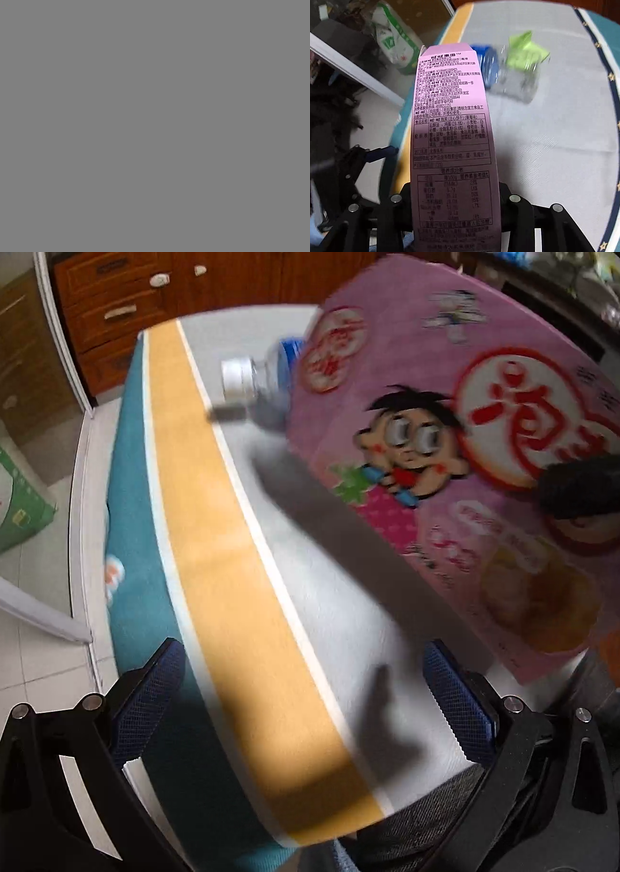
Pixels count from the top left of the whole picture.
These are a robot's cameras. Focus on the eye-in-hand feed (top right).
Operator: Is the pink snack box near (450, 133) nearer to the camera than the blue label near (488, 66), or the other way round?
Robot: the pink snack box
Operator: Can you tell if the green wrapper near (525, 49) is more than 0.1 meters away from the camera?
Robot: yep
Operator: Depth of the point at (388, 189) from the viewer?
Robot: 0.241 meters
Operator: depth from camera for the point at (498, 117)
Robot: 0.217 meters
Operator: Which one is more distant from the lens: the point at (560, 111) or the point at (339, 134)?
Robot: the point at (339, 134)
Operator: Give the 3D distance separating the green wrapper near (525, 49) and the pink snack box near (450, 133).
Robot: 0.249 meters
